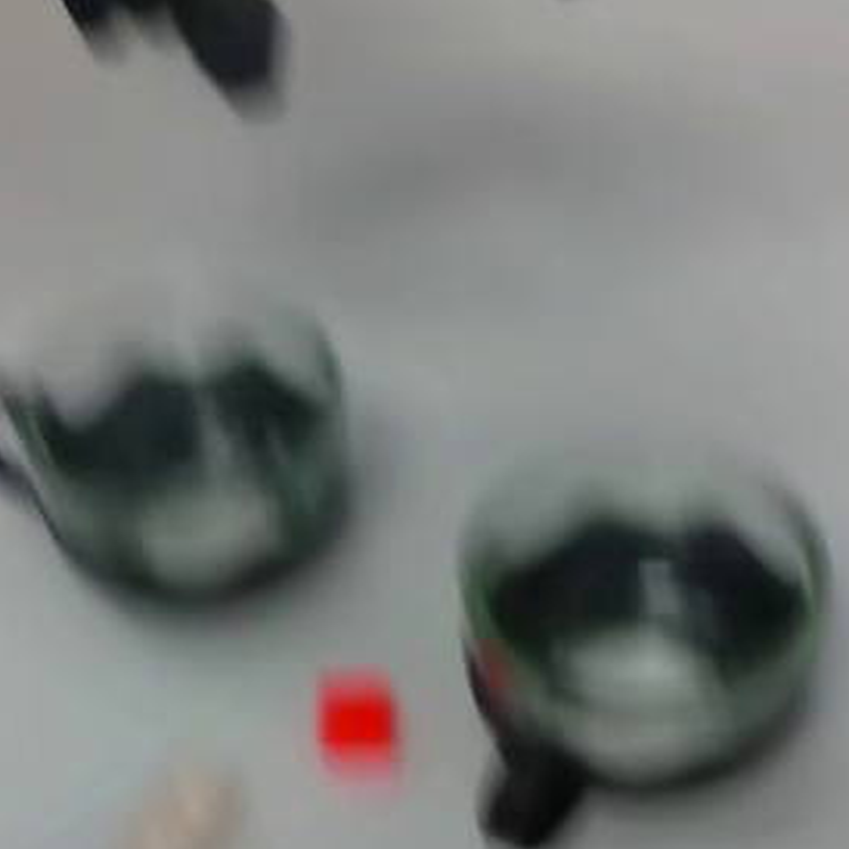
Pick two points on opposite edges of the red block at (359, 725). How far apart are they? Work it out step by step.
Real span: about 2.1 cm
Edge pixels: (359, 677), (359, 763)
Apparent span = 763 - 677 = 86 px
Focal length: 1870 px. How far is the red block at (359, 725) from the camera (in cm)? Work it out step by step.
Distance = focal length * real span / apparent span = 1870 * 2.1 / 86 = 45.7 cm
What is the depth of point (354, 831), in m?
0.418
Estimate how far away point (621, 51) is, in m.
0.603
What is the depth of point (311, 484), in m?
0.429
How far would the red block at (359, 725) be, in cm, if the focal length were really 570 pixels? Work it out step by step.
Distance = focal length * real span / apparent span = 570 * 2.1 / 86 = 13.9 cm
